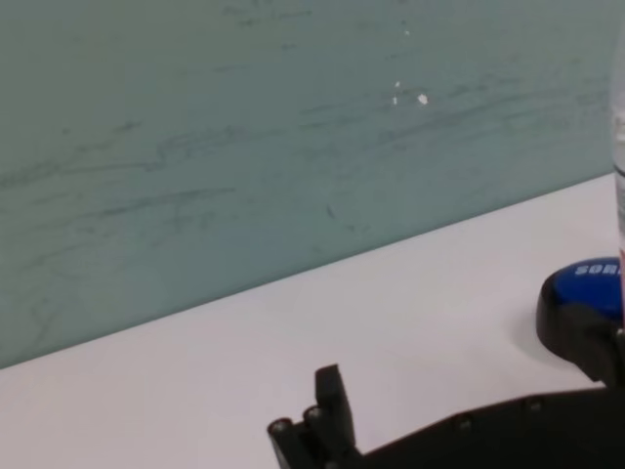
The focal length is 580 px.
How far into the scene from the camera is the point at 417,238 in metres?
0.551

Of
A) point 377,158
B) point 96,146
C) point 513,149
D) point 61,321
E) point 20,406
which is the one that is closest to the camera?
point 20,406

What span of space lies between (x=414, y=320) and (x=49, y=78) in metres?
0.316

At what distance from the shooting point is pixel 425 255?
514mm

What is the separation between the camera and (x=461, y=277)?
0.460 meters

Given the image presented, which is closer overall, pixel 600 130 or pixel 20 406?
pixel 20 406

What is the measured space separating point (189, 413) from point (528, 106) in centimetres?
41.1

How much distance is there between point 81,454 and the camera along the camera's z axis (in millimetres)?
352

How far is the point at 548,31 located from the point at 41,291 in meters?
0.494

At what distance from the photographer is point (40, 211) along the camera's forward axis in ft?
1.494

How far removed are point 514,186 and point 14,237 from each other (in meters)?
0.447

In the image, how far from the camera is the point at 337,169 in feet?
1.702

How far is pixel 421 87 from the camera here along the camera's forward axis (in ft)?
1.704

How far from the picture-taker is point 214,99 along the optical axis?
1.540 ft

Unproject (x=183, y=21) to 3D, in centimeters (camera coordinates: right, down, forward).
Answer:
(-10.3, -16.8, 44.5)

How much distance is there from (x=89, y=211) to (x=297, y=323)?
0.187m

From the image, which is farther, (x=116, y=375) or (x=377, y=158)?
(x=377, y=158)

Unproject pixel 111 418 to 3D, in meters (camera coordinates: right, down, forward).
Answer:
(-0.134, 0.112, 0.382)

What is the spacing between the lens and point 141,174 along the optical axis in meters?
0.470

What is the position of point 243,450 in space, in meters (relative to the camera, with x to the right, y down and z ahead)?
(-0.042, 0.112, 0.323)

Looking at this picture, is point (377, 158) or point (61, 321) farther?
point (377, 158)

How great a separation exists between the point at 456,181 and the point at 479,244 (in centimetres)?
7.8

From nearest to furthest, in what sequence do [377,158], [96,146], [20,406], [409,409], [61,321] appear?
[409,409], [20,406], [96,146], [61,321], [377,158]
